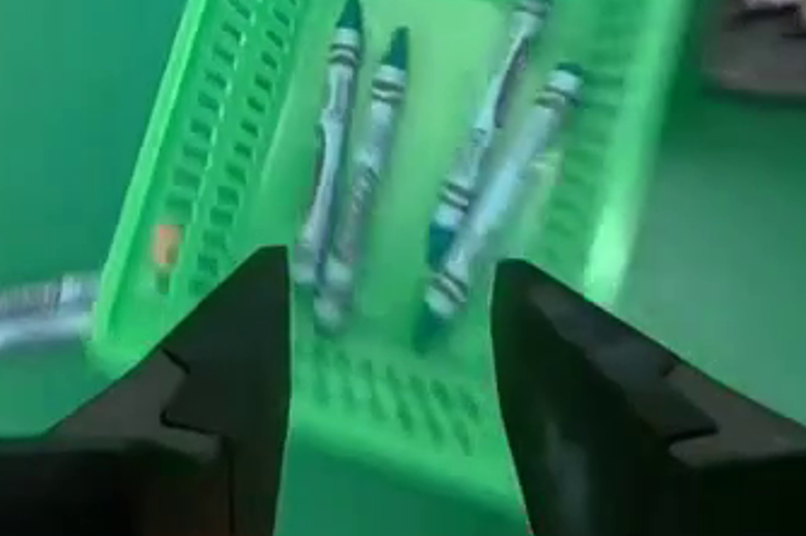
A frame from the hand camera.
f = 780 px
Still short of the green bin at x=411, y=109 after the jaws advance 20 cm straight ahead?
no
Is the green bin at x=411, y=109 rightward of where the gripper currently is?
yes
